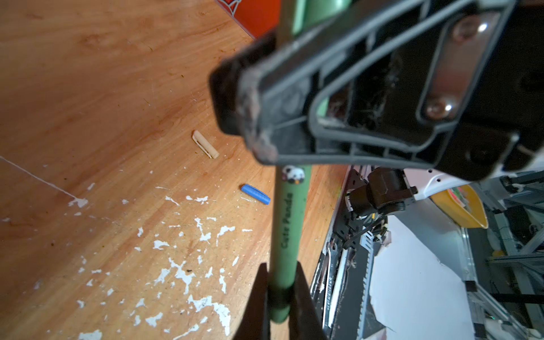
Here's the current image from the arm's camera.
Prompt: Which of point column 153, row 13 and the green pen located at column 289, row 224 is at the front, depth-wise?
Response: green pen located at column 289, row 224

Prompt: Please tell me the depth of point column 72, row 304 as seen from the camera. Report lengths in millimeters. Just the number.
Response: 204

Prompt: Point column 423, row 143: less than 100 mm from camera? Write 1 for yes and 0 for no.
Response: 1

Prompt: What is the distance between the camera and point column 116, row 97 (millimeters)? Just the number.
Response: 313

Prompt: Could you check if point column 276, row 321 is closer to the camera than 30 mm? Write 1 for yes and 0 for no.
Response: 0

Prompt: The green pen located at column 289, row 224 from point column 116, row 97, distance (millimeters)? Just the number.
Response: 385

Prompt: What is the Euclidean distance between point column 460, row 257 and point column 276, row 321 (millimeters)? Just the number.
Response: 857

